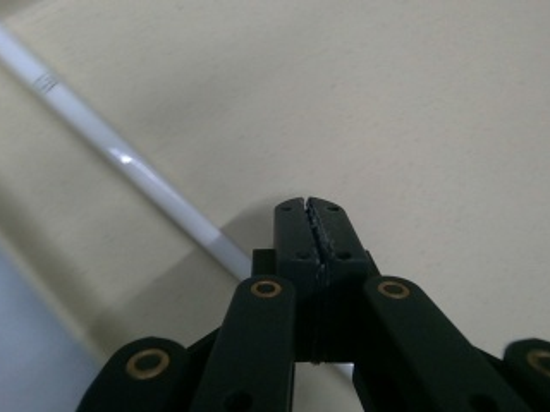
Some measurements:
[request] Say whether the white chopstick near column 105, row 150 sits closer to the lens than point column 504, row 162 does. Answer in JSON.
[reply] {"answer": true}
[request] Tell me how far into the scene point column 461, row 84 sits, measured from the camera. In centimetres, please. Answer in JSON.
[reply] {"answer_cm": 14.4}
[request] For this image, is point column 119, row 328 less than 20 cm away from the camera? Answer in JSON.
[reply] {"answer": true}
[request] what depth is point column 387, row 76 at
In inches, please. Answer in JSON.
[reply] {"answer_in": 5.5}
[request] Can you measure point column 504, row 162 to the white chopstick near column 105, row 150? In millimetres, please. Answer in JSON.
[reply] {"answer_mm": 140}
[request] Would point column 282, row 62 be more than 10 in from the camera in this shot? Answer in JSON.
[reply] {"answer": false}
